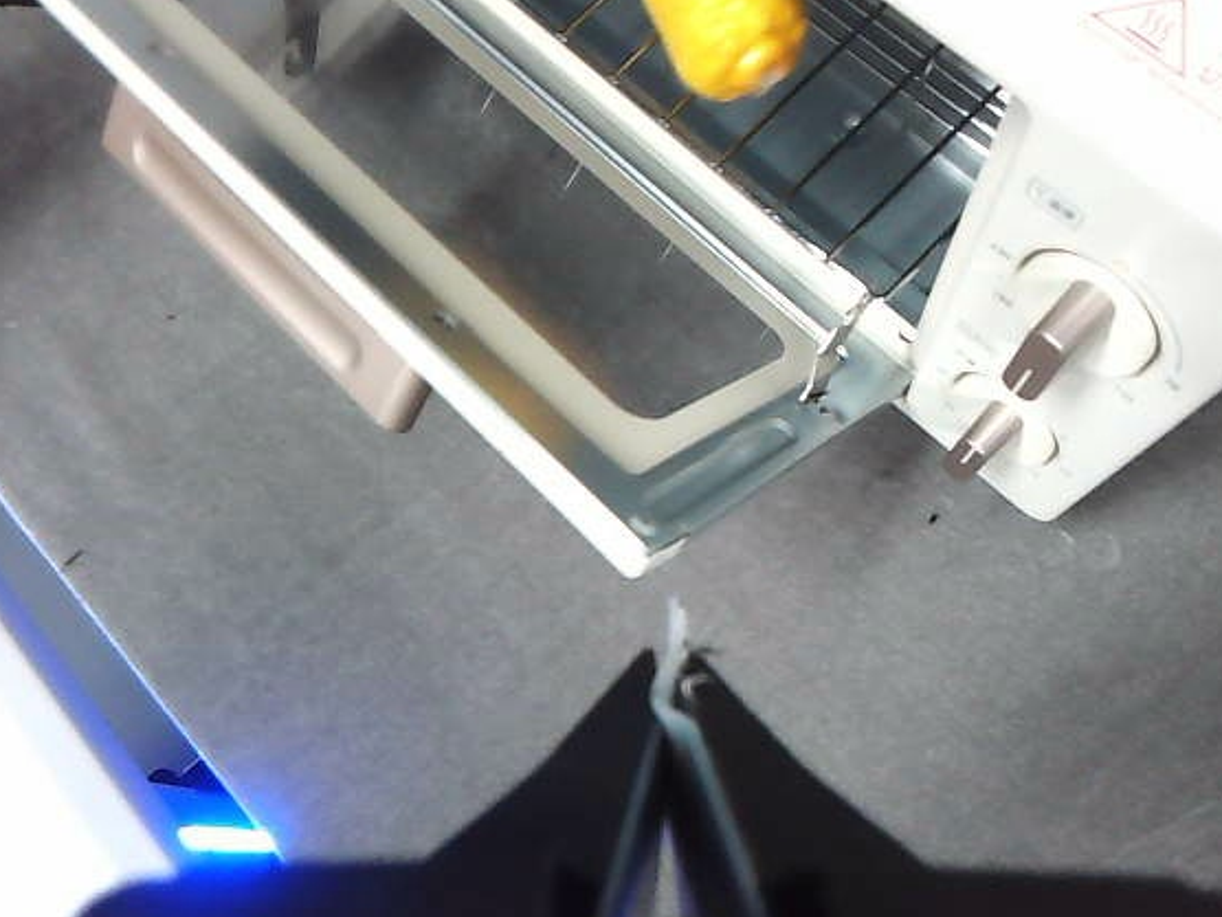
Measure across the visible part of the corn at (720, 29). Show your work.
Real size ≈ 4.2 cm
Edges: (656, 29), (807, 29)
Size in the image = 807 - 656 = 151 px
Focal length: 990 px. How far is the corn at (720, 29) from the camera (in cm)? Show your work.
Distance = focal length × real size / size in the image = 990 × 4.2 / 151 = 27.5 cm
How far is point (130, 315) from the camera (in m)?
0.406
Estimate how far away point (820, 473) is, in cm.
37.4
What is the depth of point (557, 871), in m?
0.061
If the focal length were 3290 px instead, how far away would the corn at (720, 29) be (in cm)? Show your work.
Distance = focal length × real size / size in the image = 3290 × 4.2 / 151 = 91.5 cm
